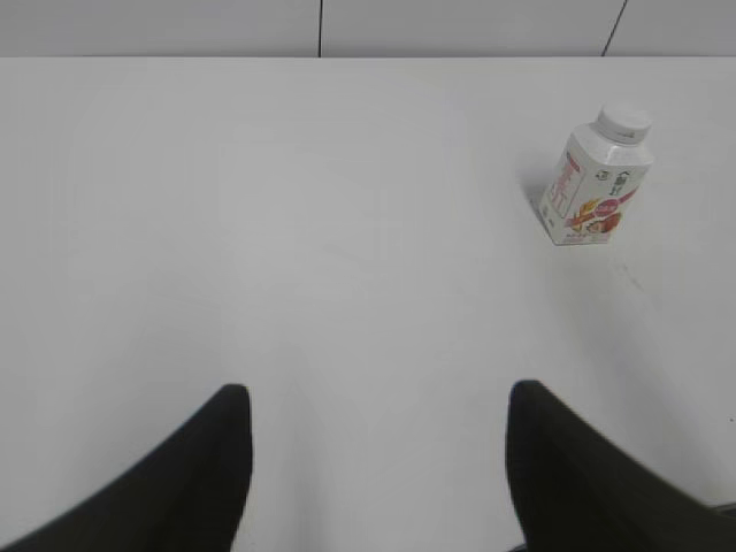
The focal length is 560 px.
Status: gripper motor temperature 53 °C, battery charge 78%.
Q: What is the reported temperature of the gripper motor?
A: The reported gripper motor temperature is 53 °C.
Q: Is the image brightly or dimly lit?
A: The image is brightly lit.
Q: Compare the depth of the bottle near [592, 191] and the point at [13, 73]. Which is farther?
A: The point at [13, 73].
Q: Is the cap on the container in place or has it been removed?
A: The cap is in place.
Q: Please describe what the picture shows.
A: The picture shows a small white capped bottle with printed fruit-like graphics and characters standing on a plain white surface, with two dark gripper fingers at the lower edge.
